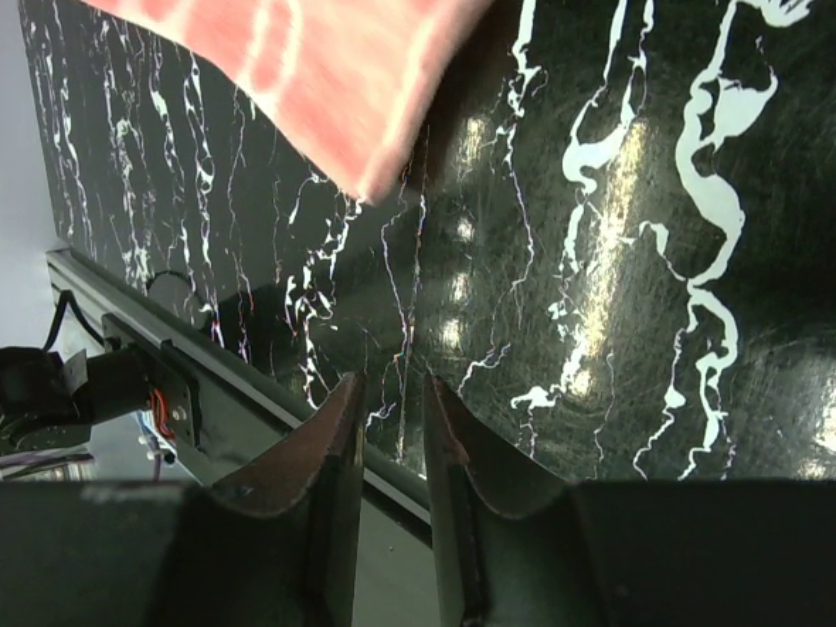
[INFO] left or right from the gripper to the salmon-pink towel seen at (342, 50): left
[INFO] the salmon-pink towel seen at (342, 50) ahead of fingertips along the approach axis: 6 in
